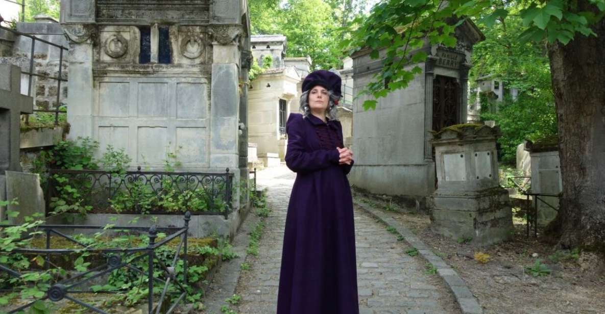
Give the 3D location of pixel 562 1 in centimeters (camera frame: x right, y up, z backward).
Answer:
(224, 134, -358)

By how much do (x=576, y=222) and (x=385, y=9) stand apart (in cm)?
400

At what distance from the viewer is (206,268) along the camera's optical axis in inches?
176

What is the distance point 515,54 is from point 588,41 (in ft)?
19.7

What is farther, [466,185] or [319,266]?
[466,185]

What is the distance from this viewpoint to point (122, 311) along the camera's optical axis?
3361 mm

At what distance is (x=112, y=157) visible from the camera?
22.0 feet

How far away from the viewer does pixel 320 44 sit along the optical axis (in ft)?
108

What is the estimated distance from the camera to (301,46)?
33.8 meters

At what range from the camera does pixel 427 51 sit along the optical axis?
32.4ft

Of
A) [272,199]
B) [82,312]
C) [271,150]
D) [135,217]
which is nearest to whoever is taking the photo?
[82,312]

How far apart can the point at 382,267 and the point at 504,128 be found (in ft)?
35.9

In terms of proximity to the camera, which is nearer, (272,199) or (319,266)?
(319,266)

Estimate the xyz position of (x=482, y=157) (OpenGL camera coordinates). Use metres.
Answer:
(3.13, 0.00, -7.22)

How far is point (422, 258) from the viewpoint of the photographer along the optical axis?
6.14m

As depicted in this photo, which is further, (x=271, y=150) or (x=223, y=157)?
(x=271, y=150)

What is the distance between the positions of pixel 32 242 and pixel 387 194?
26.4 ft

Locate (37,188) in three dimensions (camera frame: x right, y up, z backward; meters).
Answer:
(-3.12, -0.38, -4.89)

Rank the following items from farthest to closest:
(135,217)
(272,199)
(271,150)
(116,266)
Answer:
(271,150) > (272,199) > (135,217) > (116,266)

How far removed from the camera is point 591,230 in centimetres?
559

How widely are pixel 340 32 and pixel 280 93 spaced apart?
60.3ft

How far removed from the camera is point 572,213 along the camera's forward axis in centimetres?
594

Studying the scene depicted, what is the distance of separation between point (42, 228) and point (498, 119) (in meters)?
15.1
